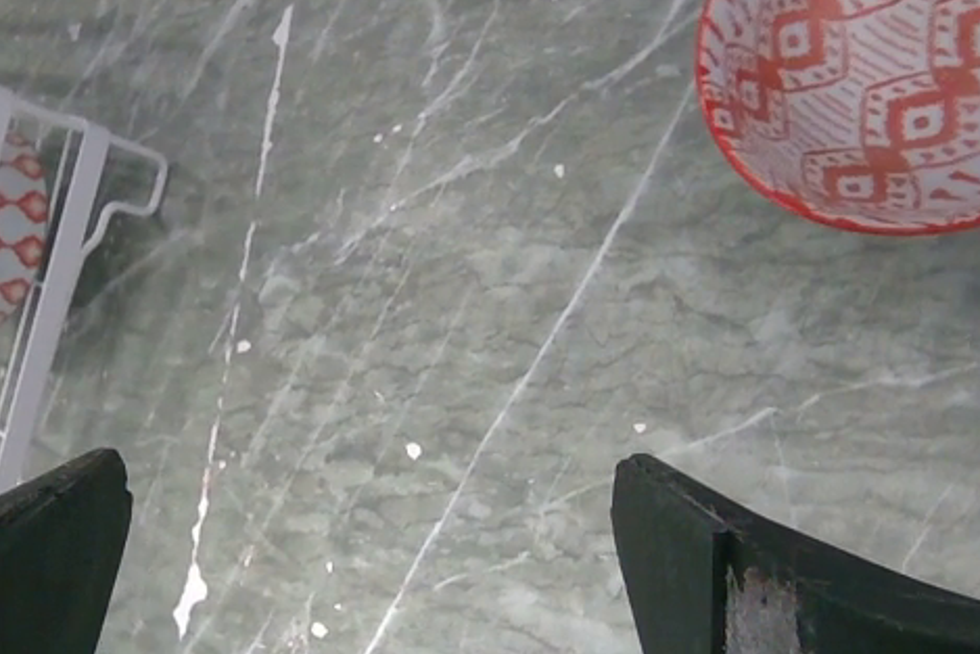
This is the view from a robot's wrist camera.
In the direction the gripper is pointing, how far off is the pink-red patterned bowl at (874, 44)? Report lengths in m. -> 0.168 m
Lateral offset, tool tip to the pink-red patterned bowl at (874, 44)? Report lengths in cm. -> Right: 15.7 cm
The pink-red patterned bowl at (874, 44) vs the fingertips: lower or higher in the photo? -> Higher
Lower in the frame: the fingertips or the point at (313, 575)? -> The point at (313, 575)
